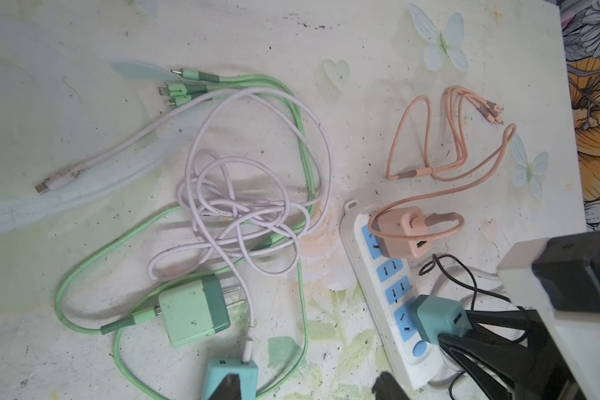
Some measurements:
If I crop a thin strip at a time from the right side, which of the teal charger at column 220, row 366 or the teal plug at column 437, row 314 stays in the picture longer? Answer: The teal charger.
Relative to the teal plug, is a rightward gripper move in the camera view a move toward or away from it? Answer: Toward.
